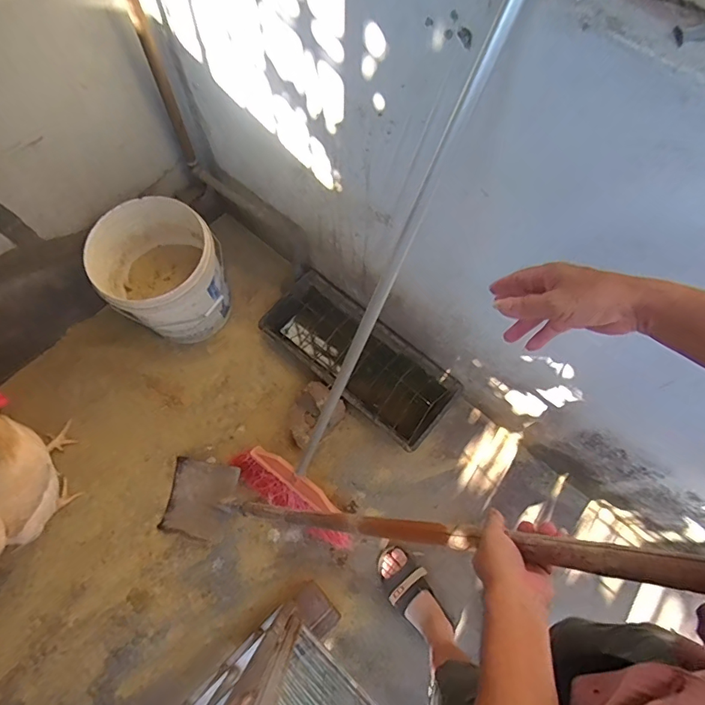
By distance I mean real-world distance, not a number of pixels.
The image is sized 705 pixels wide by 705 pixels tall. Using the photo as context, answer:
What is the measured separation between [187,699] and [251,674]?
2.176 ft

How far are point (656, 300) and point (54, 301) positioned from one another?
1.429 m

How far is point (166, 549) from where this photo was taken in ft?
4.088

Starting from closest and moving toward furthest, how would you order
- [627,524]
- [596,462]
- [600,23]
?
[600,23] → [596,462] → [627,524]

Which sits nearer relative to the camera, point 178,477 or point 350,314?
point 178,477

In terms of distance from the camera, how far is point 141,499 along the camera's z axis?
4.224ft

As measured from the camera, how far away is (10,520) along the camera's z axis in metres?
1.038

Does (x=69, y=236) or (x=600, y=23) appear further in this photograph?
(x=69, y=236)

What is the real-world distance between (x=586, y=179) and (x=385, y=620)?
1088 mm

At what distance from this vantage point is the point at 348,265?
1.258 metres

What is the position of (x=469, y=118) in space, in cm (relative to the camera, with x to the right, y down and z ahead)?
(15.7, -31.4, 62.5)

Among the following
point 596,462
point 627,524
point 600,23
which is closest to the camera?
point 600,23

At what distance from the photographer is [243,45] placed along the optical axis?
0.861 meters

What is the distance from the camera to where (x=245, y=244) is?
158.8 centimetres

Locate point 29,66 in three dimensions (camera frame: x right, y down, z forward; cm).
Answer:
(-61.3, -54.3, 88.6)

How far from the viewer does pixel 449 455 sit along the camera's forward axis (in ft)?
4.389

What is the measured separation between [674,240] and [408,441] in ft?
2.760

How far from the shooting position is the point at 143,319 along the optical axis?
121.1 cm

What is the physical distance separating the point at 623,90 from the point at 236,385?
116.5 centimetres

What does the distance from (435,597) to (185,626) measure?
2.084 ft

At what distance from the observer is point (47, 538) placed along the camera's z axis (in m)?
1.248

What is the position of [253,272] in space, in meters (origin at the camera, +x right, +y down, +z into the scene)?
(-0.341, -0.273, 1.598)
